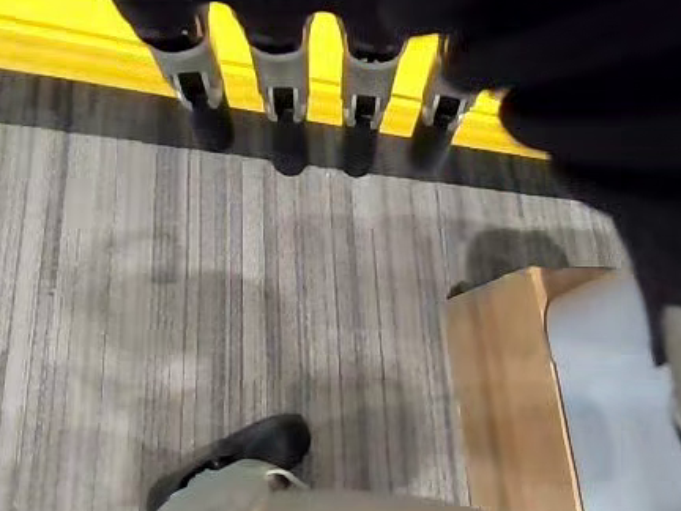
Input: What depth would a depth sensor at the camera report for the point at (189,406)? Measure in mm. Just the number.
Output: 551
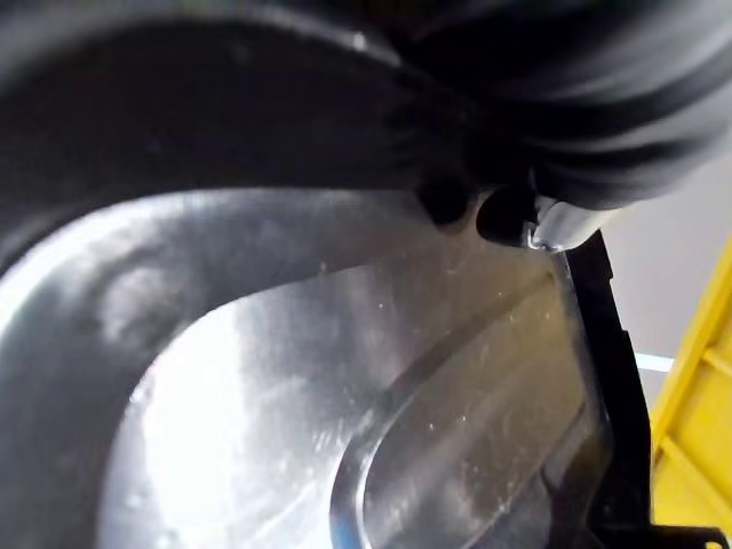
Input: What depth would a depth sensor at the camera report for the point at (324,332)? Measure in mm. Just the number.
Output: 76
